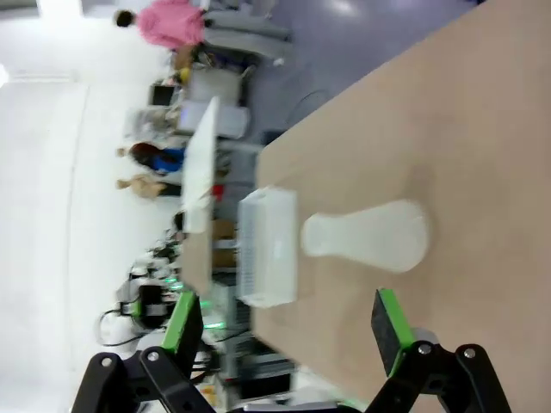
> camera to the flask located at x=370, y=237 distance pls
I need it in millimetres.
approximately 372 mm
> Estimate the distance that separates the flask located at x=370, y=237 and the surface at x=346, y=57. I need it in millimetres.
approximately 2011 mm
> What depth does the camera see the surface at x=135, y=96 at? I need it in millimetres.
approximately 4182 mm
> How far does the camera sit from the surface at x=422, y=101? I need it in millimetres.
approximately 416 mm
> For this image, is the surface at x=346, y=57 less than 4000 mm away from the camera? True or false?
true
